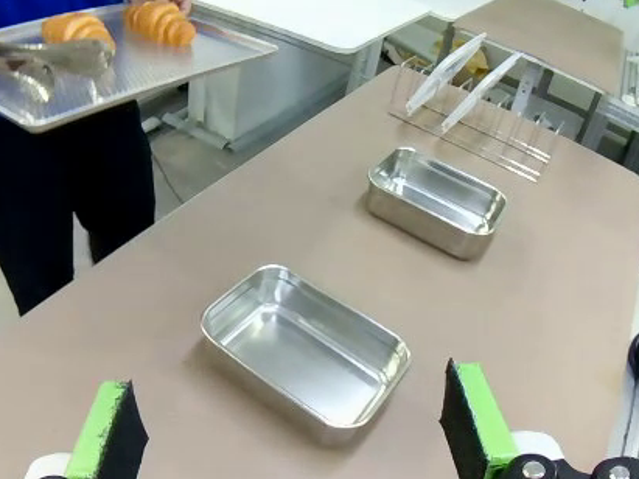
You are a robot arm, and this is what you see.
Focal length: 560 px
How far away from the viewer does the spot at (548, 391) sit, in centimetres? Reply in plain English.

The estimated depth of the spot at (548, 391) from the camera is 59.6 centimetres.

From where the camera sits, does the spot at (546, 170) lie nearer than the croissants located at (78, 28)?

No.

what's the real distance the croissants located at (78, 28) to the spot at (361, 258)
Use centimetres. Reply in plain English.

The distance separating the croissants located at (78, 28) and the spot at (361, 258) is roughly 45.3 centimetres.

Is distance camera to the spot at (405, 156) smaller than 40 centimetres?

No.

